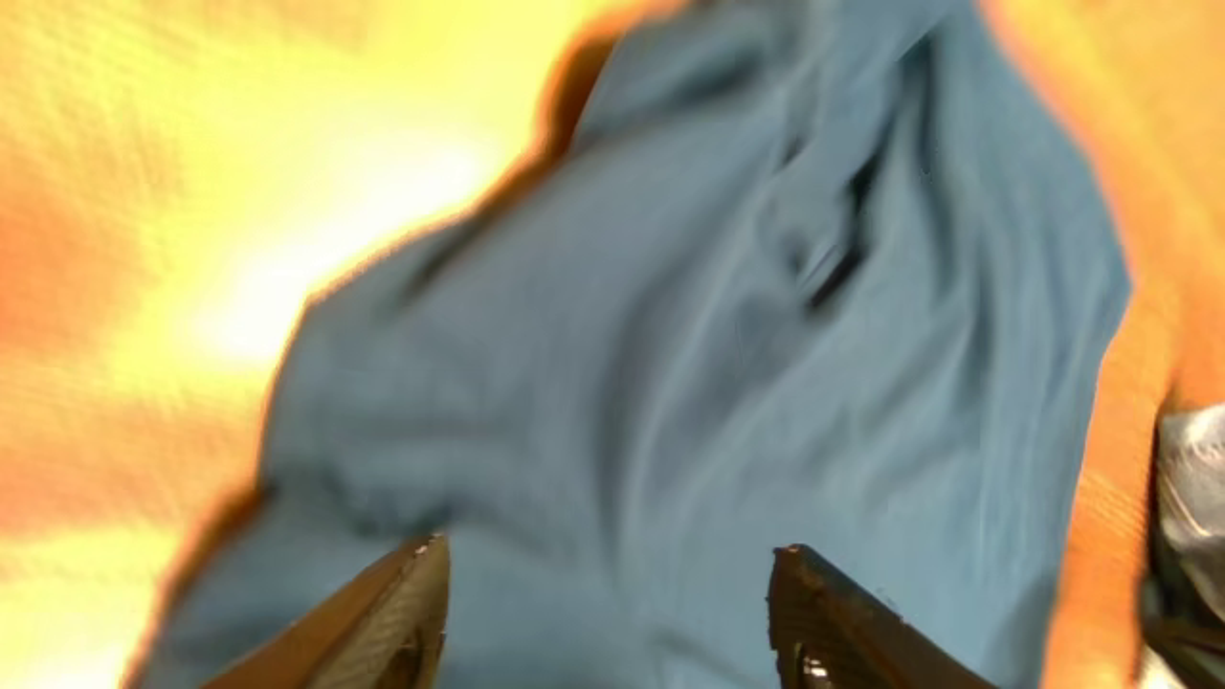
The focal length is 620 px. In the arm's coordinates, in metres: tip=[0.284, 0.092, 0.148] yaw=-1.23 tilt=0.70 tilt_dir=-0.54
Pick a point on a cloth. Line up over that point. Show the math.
Cloth: pixel (751, 351)
Spot straight below the gripper: (376, 422)
Error right in the picture ~ 0.192 m
Error up in the picture ~ 0.023 m
Picture right, in the arm's axes = (cos(yaw), sin(yaw)) = (cos(-1.23), sin(-1.23)) = (0.334, -0.942)
Picture up, in the arm's axes = (-sin(yaw), cos(yaw)) = (0.942, 0.334)
Move = error right * picture right + error up * picture up = 0.192 * (0.334, -0.942) + 0.023 * (0.942, 0.334) = (0.086, -0.173) m
Target = tip + move = (0.284, 0.092) + (0.086, -0.173) = (0.370, -0.081) m
Length of the move = sqrt(0.086**2 + (-0.173)**2) = 0.193 m
Lined up before the move (within 0.02 m)? 0.193 >= 0.02, so no
